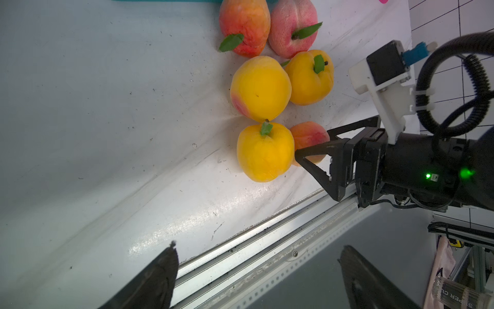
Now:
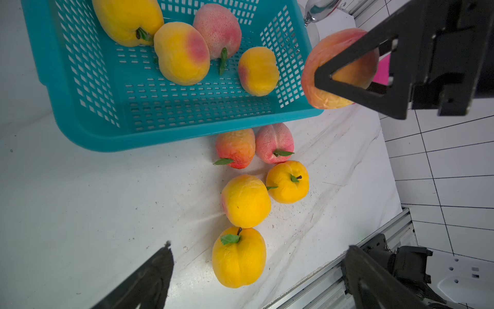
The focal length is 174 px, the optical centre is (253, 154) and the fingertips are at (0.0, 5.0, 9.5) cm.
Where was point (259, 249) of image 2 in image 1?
[289, 140]
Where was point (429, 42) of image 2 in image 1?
out of view
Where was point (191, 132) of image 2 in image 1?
out of view
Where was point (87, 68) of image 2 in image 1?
out of view
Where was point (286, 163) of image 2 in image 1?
[307, 52]
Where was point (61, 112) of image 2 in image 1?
out of view
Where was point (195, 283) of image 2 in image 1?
[209, 182]
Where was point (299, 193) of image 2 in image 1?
[321, 87]
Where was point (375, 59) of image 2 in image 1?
out of view
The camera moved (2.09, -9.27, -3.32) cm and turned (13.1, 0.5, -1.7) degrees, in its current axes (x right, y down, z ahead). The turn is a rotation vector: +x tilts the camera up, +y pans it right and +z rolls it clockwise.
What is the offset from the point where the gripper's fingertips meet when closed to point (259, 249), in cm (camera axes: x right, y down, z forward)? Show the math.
Match in image 1: (289, 140)
Lens distortion: small, but non-square pixels can throw off triangulation
Depth ≈ 24.3 cm
Right of the camera ≈ 0.8 cm
Down from the camera ≈ 12.4 cm
Offset = (right, down, depth) - fingertips = (0.8, 12.4, 24.3) - (0.0, 5.0, 9.5) = (0.8, 7.4, 14.8) cm
Would closing now pinch that exact spot? no
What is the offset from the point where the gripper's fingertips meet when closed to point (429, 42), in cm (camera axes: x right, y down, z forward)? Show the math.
Match in image 1: out of view, so can't triangulate
Depth ≈ 9.8 cm
Right of the camera ≈ 10.0 cm
Down from the camera ≈ -6.0 cm
Offset = (right, down, depth) - fingertips = (10.0, -6.0, 9.8) - (0.0, 5.0, 9.5) = (10.0, -11.0, 0.3) cm
Would closing now pinch that exact spot? no
